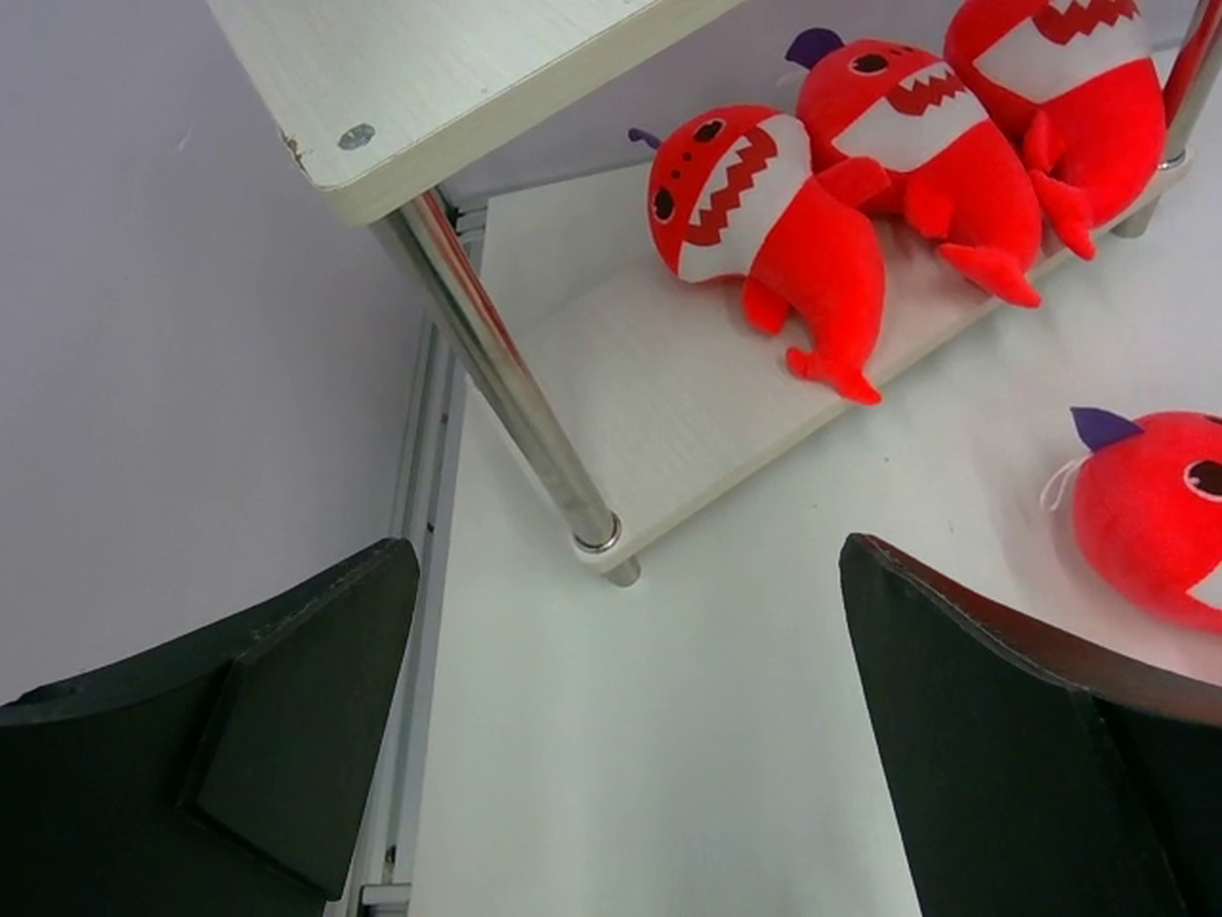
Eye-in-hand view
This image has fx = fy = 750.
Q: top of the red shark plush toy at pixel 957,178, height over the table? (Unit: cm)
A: It reaches 16.4 centimetres.
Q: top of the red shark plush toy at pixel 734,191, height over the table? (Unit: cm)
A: It reaches 16.4 centimetres.
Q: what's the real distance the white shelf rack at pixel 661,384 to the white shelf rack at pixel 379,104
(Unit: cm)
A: Estimated: 29.9 centimetres.
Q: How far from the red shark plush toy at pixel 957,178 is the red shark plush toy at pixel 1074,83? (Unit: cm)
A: Around 9.7 centimetres.
